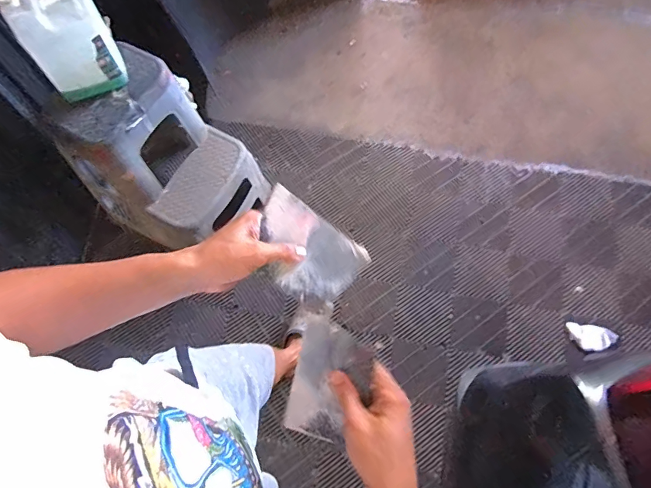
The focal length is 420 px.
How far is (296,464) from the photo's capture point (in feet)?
4.531

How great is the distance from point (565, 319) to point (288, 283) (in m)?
1.433

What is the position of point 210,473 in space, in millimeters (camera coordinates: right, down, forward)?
(-109, 219, 401)

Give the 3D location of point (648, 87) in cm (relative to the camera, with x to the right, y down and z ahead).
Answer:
(152.7, -74.0, 205.0)

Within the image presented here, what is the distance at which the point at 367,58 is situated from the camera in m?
1.963

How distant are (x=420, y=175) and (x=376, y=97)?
1.339 ft

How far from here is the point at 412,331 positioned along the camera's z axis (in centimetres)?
156.0

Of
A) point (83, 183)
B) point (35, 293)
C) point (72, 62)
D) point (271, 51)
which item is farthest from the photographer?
point (271, 51)

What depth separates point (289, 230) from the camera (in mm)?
502

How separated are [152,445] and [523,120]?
6.340 feet

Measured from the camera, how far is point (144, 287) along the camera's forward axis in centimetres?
43.3

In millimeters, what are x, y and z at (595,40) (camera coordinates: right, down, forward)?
(1308, -989, 2097)

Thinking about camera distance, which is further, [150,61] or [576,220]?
[576,220]

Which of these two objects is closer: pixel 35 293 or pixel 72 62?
pixel 35 293

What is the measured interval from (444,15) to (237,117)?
1.101 metres

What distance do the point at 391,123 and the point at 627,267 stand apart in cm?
108.3

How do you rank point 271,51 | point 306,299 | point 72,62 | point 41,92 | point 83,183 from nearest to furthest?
point 306,299
point 72,62
point 41,92
point 83,183
point 271,51

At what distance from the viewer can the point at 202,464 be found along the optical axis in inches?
15.68

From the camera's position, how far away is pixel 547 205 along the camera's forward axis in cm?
173.2

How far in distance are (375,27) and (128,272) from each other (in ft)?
6.492

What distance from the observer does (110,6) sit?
1645 mm

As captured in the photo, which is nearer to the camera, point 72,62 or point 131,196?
point 72,62

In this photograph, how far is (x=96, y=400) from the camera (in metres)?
0.303
